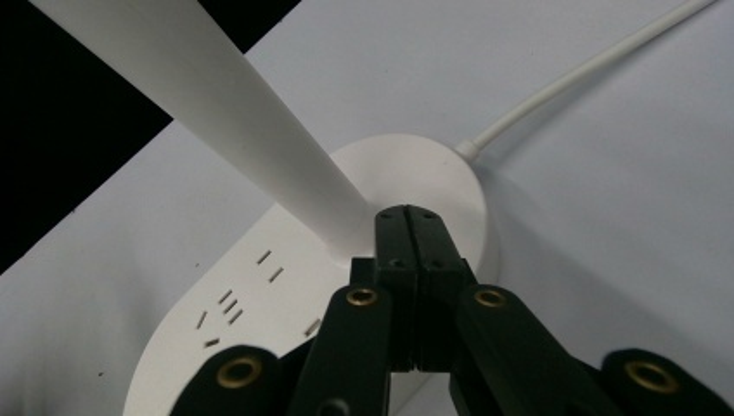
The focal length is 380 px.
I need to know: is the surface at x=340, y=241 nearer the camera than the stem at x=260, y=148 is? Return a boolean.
false
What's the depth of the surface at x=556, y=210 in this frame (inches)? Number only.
6.0
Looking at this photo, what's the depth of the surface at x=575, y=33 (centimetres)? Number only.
19.4
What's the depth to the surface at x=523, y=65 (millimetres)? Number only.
200
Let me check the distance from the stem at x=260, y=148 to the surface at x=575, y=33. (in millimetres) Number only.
184
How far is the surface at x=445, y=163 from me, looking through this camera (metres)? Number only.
0.151
